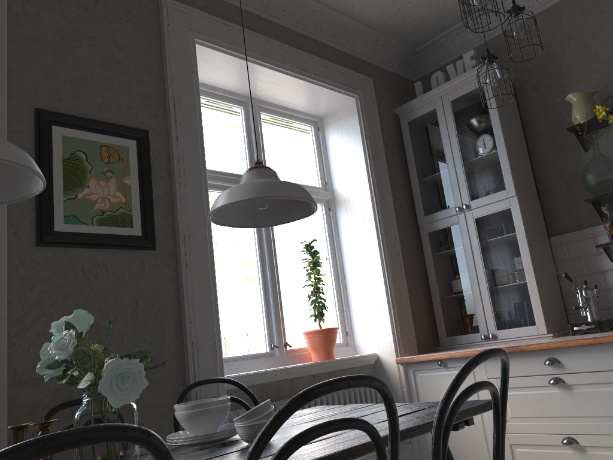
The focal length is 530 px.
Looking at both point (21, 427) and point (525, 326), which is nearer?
point (21, 427)

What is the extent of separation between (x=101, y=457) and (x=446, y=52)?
13.4 ft

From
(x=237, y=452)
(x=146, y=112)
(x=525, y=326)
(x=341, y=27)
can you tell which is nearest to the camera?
(x=237, y=452)

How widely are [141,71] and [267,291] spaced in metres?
1.52

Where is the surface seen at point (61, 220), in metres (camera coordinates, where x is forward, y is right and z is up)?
(2.27, -1.14, 0.04)

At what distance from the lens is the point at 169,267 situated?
8.43 feet

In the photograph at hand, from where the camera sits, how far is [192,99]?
2887 mm

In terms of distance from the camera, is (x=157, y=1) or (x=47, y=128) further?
(x=157, y=1)

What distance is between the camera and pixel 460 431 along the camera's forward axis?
125 inches

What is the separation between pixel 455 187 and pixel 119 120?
2303 mm

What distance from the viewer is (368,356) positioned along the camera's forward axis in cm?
361

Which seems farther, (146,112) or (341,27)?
(341,27)

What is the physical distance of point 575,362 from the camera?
272 cm

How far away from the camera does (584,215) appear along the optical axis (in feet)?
11.7

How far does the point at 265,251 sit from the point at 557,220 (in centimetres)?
203

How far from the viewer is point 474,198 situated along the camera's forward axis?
3.71 meters

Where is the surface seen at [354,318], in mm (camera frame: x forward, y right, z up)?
(3844, 183, -644)

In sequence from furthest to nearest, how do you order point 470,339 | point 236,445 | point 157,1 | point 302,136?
point 302,136 → point 470,339 → point 157,1 → point 236,445

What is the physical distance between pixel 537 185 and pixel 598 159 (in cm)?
49

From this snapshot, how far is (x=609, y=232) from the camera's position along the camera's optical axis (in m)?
3.33

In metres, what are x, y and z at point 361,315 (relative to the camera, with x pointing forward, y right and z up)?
(3.80, 0.23, -0.62)

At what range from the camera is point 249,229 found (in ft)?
26.3

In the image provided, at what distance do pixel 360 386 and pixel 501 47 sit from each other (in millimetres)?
3718
